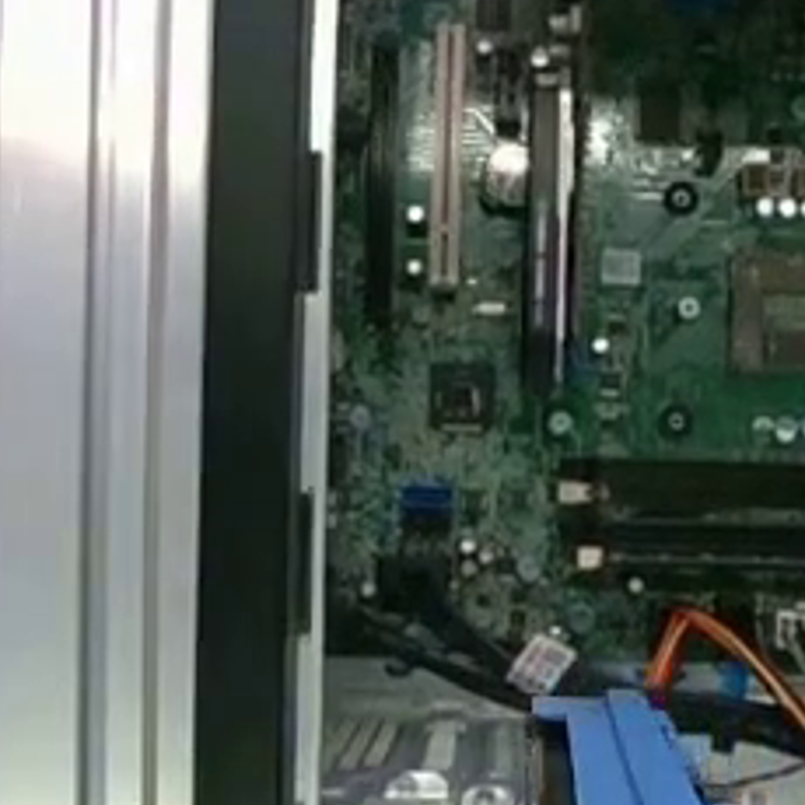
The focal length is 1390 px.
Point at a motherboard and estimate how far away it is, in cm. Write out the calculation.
Pixel: (705, 278)
Edges: (692, 603), (714, 5)
Apparent size = √((714 - 692)² + (603 - 5)²) = 598 px
True size ≈ 20.3 cm
Distance from the camera = focal length · true size / apparent size = 1390 · 20.3 / 598 = 47.2 cm
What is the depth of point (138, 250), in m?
0.48
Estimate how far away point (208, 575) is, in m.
0.30
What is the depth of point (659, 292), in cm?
46.8
